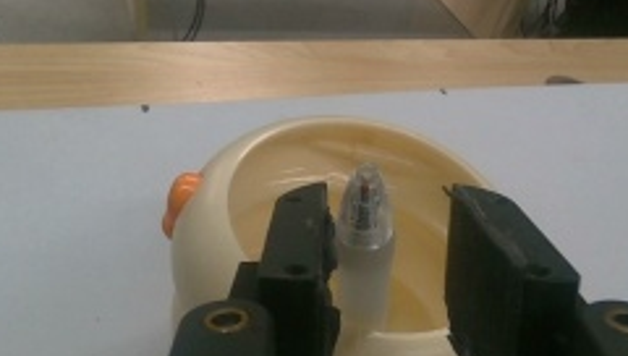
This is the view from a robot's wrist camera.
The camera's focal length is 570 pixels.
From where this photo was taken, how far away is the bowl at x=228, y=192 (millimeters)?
153
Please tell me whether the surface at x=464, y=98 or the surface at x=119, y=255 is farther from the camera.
surface at x=464, y=98
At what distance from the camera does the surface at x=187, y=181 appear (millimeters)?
158
